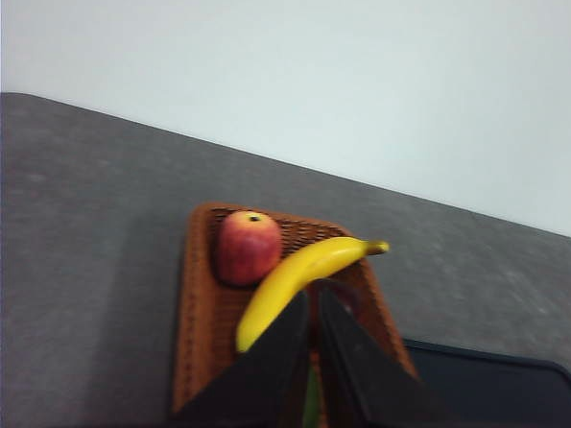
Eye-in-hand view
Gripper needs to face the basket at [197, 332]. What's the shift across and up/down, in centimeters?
left: 9.0 centimetres; down: 14.0 centimetres
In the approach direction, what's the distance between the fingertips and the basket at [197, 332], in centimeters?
16.9 centimetres
